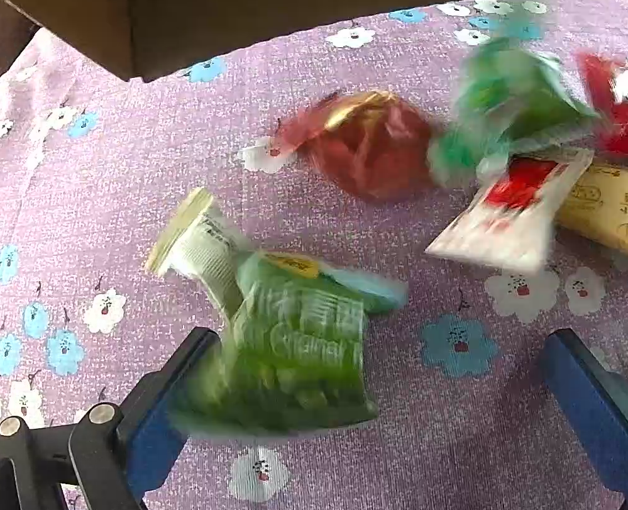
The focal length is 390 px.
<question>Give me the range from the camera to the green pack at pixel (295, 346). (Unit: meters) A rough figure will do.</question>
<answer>0.09 meters</answer>
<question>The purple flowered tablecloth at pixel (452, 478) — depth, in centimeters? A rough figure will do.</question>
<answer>9 centimeters</answer>
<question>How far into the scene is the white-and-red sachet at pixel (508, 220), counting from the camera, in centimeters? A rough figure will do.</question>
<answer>11 centimeters</answer>
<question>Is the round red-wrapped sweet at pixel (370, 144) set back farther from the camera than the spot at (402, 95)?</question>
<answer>no</answer>
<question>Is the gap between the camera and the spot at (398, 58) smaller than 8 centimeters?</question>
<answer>no</answer>
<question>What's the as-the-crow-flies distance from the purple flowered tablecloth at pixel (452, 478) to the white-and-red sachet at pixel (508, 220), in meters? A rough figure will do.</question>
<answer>0.08 meters</answer>
